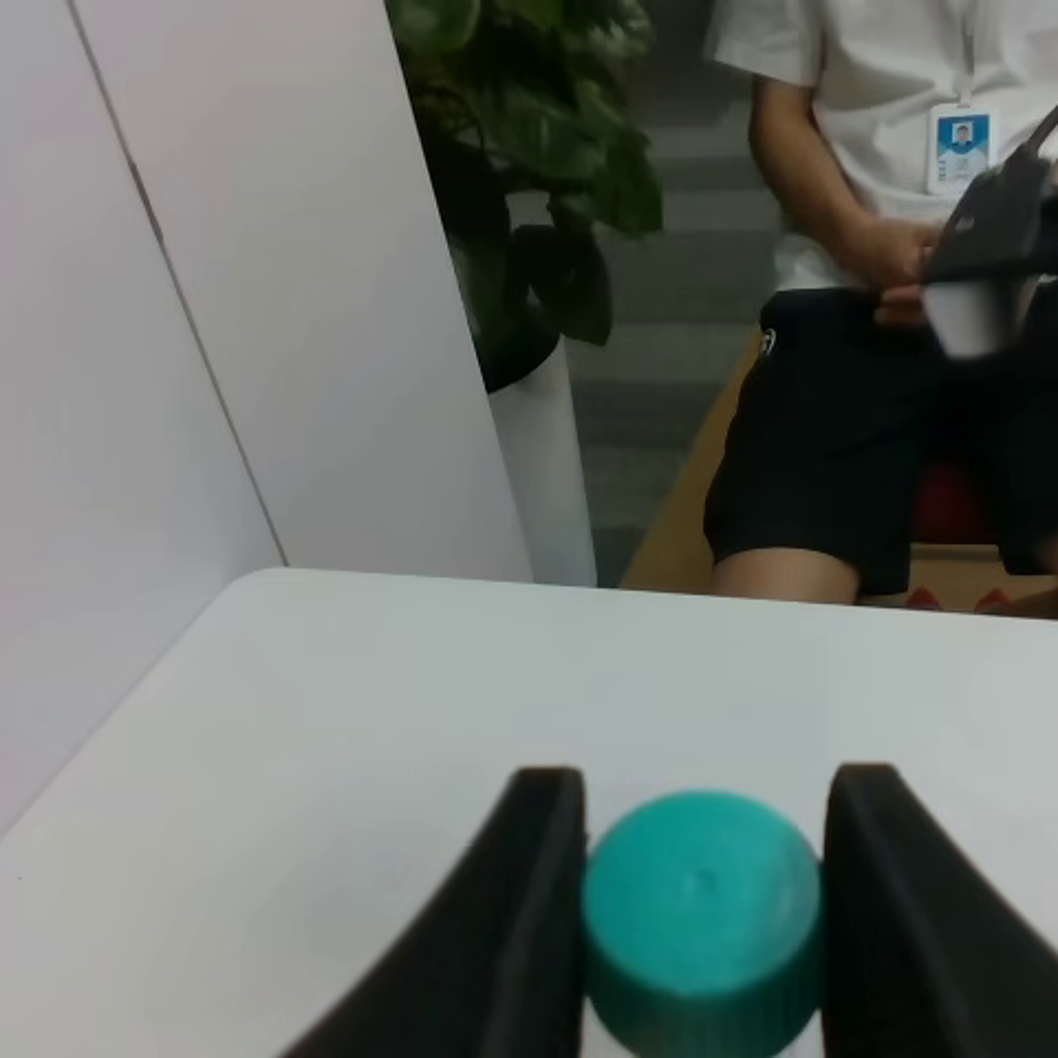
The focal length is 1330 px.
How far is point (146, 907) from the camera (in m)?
0.605
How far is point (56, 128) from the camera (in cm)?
65.6
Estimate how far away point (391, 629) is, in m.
0.755
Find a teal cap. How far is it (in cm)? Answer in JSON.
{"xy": [702, 915], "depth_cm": 10.9}
